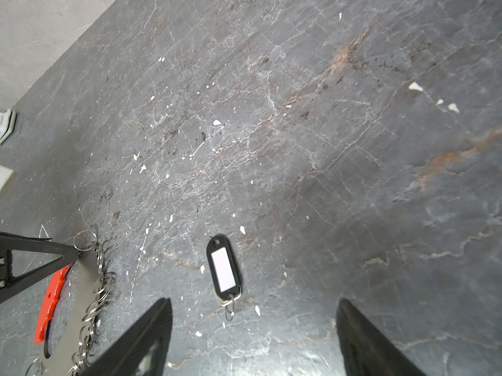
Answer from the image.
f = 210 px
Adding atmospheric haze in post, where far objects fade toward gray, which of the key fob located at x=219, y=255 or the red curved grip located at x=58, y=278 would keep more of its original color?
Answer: the key fob
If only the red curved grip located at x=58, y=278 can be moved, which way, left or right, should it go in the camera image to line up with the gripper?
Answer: right
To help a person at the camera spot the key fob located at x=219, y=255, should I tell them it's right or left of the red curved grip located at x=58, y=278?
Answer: right
